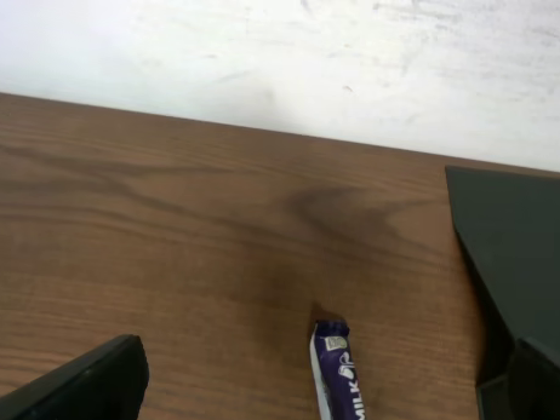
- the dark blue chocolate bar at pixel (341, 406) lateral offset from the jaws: Right: 1.3cm
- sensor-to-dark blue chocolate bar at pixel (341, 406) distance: 29.0cm
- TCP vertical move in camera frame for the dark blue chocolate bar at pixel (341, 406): Down
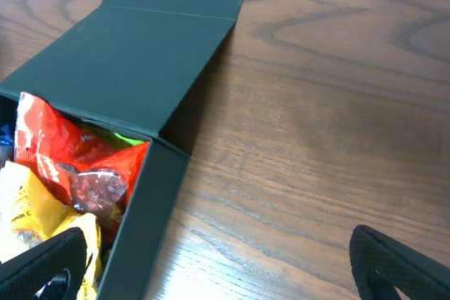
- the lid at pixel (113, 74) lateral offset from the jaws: Left: 10.2cm
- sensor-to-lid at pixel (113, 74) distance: 27.0cm
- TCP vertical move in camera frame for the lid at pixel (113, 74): Up
